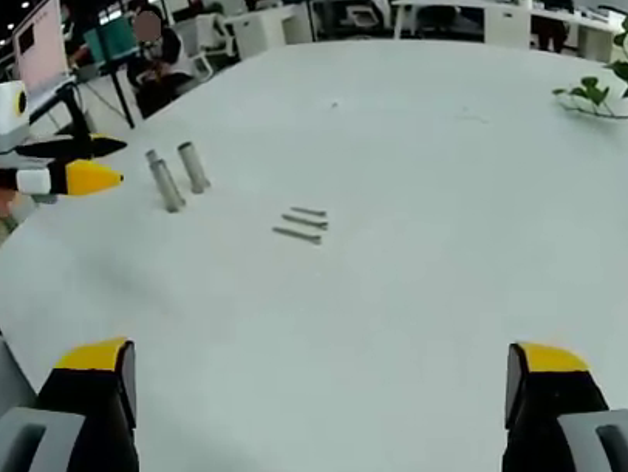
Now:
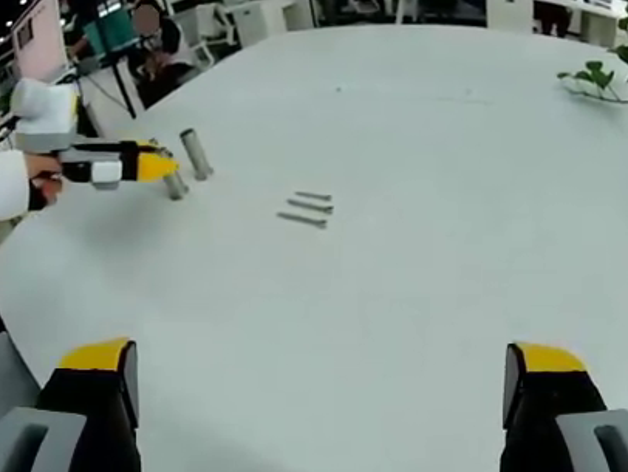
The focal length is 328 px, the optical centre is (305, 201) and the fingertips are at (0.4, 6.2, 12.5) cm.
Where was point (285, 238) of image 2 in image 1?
[280, 252]
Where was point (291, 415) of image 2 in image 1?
[286, 424]
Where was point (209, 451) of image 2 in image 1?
[206, 456]
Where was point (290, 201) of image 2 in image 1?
[285, 217]
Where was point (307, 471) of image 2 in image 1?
out of view
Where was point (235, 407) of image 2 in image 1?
[231, 414]
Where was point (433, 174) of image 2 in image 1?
[429, 190]
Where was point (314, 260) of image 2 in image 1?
[310, 274]
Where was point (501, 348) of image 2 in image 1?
[503, 351]
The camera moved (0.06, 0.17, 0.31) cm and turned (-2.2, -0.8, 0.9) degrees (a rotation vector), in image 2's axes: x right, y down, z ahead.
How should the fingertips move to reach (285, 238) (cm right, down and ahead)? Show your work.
Match in image 1: (280, 252)
Lens distortion: small
Without the rotation = (280, 252) rotated by (2.2, 0.8, -0.9) degrees = (285, 239)
Shift in y = 239 - 238 = 1 px, too small to triangulate
Depth ~ 29.5 cm
Right of the camera = (x - centre x) * depth / focal length = (285 - 305) * 29.5 / 328 = -1.8 cm
Down from the camera = (y - centre y) * depth / focal length = (238 - 201) * 29.5 / 328 = 3.3 cm
Offset = (right, down, depth) - fingertips = (-1.8, 3.3, 29.5) - (0.4, 6.2, 12.5) = (-2.2, -2.9, 17.0) cm
Would closing now pinch that exact spot? no
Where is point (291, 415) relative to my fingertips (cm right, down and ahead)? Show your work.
Match in image 1: (286, 424)
Lens distortion: too large to triangulate
Depth ~ 17.2 cm
Right of the camera ~ -0.8 cm
Down from the camera ~ 13.3 cm
Offset = (right, down, depth) - fingertips = (-0.8, 13.3, 17.2) - (0.4, 6.2, 12.5) = (-1.2, 7.1, 4.7) cm
Would closing now pinch that exact spot? no
